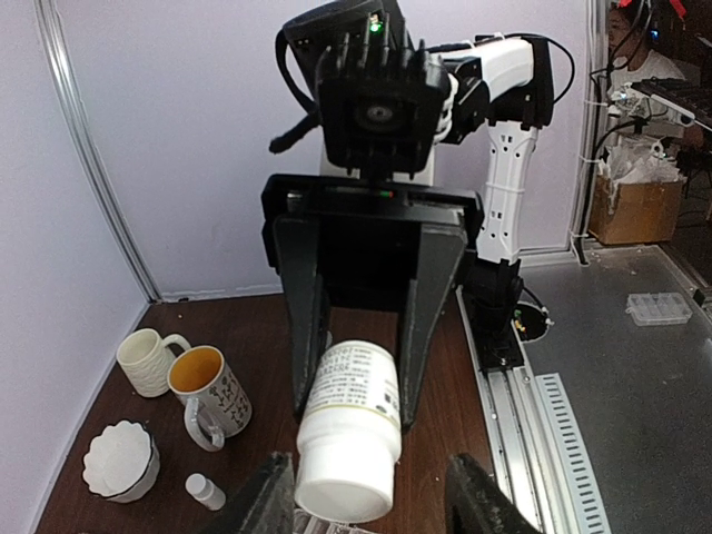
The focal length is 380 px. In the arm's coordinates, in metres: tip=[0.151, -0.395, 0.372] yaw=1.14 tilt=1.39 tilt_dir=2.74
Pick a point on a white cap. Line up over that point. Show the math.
White cap: pixel (345, 478)
Going straight down, the gripper lands at: (370, 472)
Offset right in the picture ~ -0.006 m
Offset up in the picture ~ -0.004 m
Picture right, in the arm's axes = (cos(yaw), sin(yaw)) = (cos(1.14), sin(1.14)) = (0.418, 0.909)
Picture up, in the arm's axes = (-sin(yaw), cos(yaw)) = (-0.909, 0.418)
Move = offset right * picture right + offset up * picture up = -0.006 * (0.418, 0.909) + (-0.004) * (-0.909, 0.418) = (0.001, -0.007) m
New position = tip + move = (0.151, -0.395) + (0.001, -0.007) = (0.152, -0.402) m
Distance to move = sqrt(0.001**2 + (-0.007)**2) = 0.007 m
Lined up before the move (within 0.02 m)? 0.007 < 0.02, so yes
